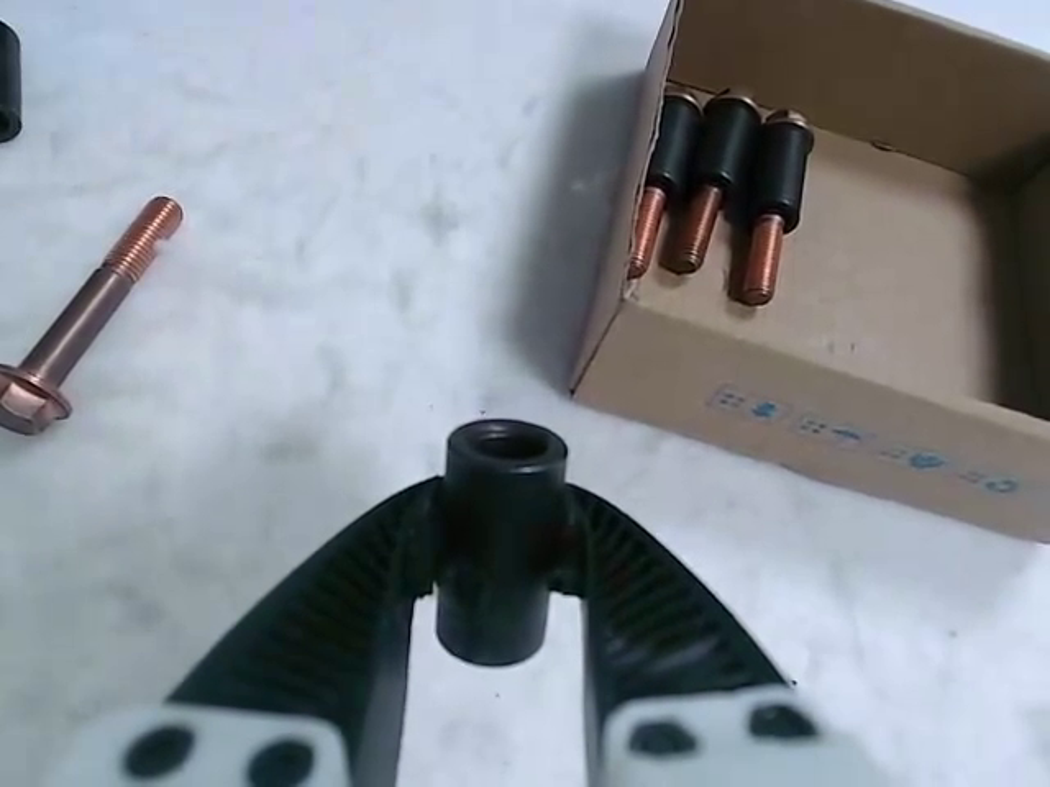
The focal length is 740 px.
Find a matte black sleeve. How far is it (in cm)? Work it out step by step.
Pixel: (501, 576)
Edges: (503, 667), (513, 419)
Span in pixels = √((513 - 503)² + (667 - 419)²) = 248 px
Real span ≈ 4.3 cm
Distance from the camera = focal length · real span / span in pixels = 740 · 4.3 / 248 = 12.8 cm
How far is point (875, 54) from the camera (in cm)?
24.7
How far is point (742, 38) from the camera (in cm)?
25.2
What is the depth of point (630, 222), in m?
0.19
